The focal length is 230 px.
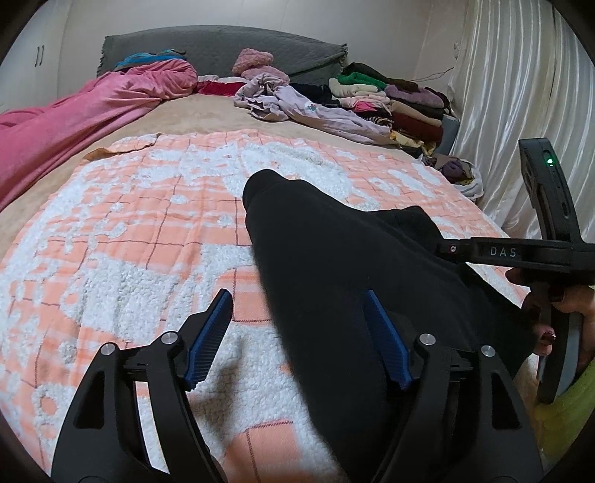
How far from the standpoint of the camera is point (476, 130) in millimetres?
1280

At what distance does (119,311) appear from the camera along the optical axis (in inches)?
4.93

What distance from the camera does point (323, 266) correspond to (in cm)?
16.3

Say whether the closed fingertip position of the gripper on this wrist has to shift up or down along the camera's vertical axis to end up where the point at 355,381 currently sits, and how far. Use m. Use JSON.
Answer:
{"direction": "down", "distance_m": 0.042}

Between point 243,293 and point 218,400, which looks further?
point 243,293

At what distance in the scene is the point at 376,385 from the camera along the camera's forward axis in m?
0.097

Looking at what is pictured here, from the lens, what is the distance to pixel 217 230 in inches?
8.56

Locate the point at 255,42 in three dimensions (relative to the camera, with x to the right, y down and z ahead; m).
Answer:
(-0.342, -1.582, 1.338)

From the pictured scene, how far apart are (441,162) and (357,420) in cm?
173.5

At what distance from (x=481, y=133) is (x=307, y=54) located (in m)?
1.589

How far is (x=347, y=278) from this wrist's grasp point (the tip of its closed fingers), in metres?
0.047

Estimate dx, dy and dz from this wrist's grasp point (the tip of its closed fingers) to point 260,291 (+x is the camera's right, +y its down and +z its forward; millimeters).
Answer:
(-29, 8, 45)

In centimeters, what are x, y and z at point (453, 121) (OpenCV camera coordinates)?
(133.5, -99.0, 144.5)

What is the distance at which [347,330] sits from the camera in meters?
0.125

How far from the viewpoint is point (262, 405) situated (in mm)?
108

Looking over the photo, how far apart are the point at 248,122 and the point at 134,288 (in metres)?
0.646

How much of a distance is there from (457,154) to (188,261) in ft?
6.865

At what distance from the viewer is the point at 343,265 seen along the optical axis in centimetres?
16.5

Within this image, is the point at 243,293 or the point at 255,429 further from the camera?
the point at 243,293

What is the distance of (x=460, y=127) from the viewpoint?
141.4cm

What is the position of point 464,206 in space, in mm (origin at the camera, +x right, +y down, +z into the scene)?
(433, -79, 477)

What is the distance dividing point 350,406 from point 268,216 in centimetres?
15.6

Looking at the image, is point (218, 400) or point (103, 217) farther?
point (103, 217)

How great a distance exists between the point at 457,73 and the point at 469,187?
117.0cm

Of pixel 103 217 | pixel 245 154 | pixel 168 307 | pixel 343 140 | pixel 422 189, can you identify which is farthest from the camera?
pixel 343 140

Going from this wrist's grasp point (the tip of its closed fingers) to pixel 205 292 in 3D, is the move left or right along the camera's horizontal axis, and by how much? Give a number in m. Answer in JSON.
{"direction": "left", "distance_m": 0.070}

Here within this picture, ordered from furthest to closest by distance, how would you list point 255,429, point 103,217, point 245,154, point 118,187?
point 245,154 → point 118,187 → point 103,217 → point 255,429
